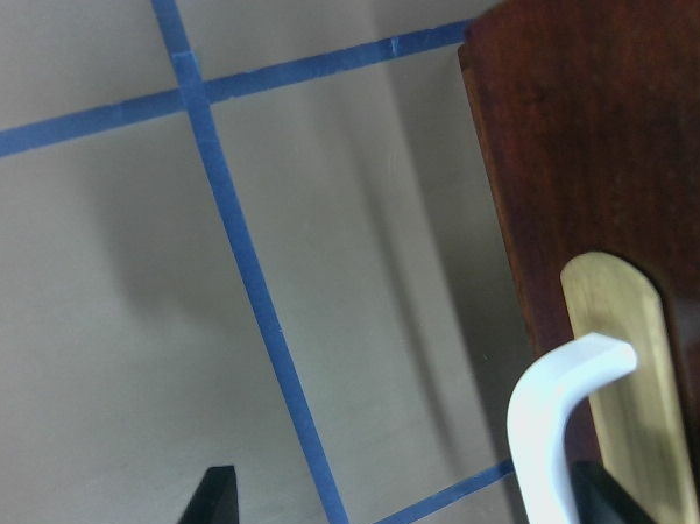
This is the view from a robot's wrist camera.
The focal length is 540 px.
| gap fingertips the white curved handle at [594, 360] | 6.7cm |
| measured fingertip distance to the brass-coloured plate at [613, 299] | 8.4cm |
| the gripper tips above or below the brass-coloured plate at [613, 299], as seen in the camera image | below |
